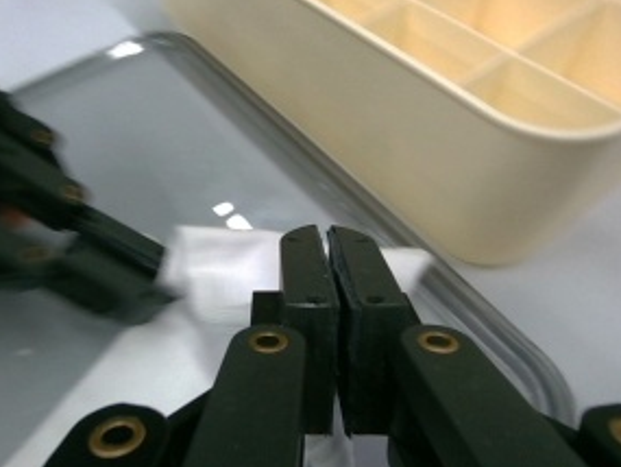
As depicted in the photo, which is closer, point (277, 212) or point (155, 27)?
point (277, 212)

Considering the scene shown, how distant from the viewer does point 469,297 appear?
18.1cm

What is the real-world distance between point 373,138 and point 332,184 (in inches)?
1.48

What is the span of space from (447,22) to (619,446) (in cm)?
19.1

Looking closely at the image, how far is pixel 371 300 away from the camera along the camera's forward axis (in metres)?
0.08

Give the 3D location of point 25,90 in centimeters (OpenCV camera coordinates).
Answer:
(-16.6, -8.3, 26.4)

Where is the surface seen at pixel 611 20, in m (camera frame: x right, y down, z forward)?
(0.131, -0.093, 0.214)

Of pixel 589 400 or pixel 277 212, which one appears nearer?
pixel 589 400

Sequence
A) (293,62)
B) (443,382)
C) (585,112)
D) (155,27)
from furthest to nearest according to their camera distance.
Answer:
1. (155,27)
2. (293,62)
3. (585,112)
4. (443,382)

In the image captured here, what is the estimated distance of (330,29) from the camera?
166 mm

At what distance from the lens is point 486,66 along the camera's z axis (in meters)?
0.19

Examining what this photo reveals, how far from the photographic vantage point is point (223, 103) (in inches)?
9.92

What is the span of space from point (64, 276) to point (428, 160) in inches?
4.94

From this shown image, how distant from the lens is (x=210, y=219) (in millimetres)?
206

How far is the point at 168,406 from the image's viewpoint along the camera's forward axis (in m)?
0.16

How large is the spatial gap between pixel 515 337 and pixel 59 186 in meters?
0.17

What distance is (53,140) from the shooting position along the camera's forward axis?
0.16 m

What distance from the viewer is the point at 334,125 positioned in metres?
0.20

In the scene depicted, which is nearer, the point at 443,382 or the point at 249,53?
the point at 443,382

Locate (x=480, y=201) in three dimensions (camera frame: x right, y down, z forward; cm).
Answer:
(5.5, -1.0, 15.8)

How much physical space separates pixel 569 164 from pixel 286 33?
0.12 metres

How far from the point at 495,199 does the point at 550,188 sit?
0.051ft

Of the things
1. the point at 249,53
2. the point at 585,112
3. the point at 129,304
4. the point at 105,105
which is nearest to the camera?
the point at 129,304
